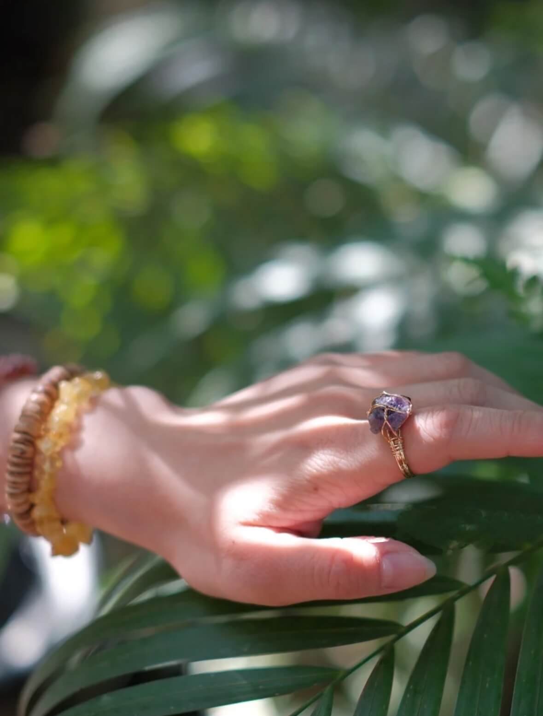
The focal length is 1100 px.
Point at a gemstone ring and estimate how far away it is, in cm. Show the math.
Location: (391, 424)
Opposite edges: (384, 391), (405, 477)
Size in pixels = √((405 - 384)² + (477 - 391)²) = 89 px
Physical size ≈ 2.8 cm
Depth = focal length × physical size / size in pixels = 1100 × 2.8 / 89 = 34.6 cm
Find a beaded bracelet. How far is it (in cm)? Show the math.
Location: (46, 454)
Opposite edges: (36, 534), (61, 366)
Size in pixels = √((61 - 36)² + (534 - 366)²) = 170 px
Physical size ≈ 6.1 cm
Depth = focal length × physical size / size in pixels = 1100 × 6.1 / 170 = 39.5 cm
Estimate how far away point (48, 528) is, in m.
0.397
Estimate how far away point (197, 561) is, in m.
0.360
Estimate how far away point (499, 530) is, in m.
0.348
